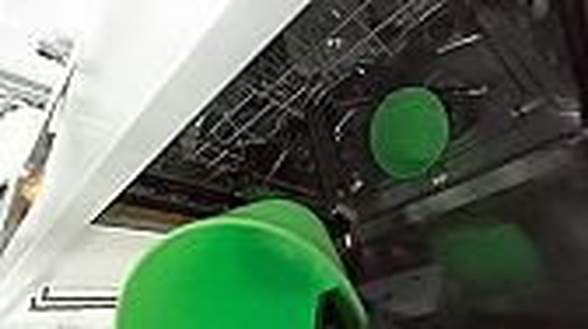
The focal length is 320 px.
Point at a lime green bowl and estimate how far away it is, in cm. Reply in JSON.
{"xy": [407, 131], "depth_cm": 74.8}
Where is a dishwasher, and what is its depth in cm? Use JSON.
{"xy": [509, 82], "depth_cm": 62.6}
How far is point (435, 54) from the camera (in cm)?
75.3
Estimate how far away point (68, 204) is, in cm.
34.4
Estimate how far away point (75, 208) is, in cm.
35.4
